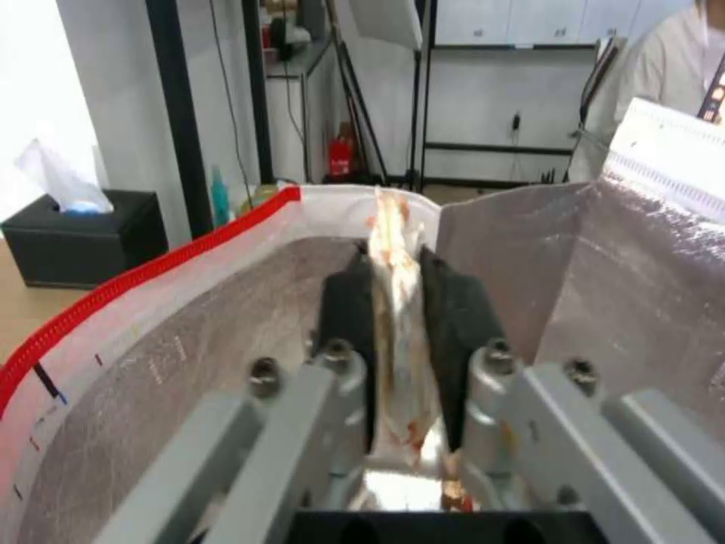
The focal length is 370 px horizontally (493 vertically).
camera-to-point column 75, row 420 distance	6.6 in
distance from point column 285, row 26 to point column 75, row 420	78.9 in
point column 171, row 177 camera range	35.7 in
point column 285, row 26 to point column 233, row 91 depth separation	27.5 in
foreground pick, point column 550, row 88 vs point column 196, row 256	Point column 196, row 256
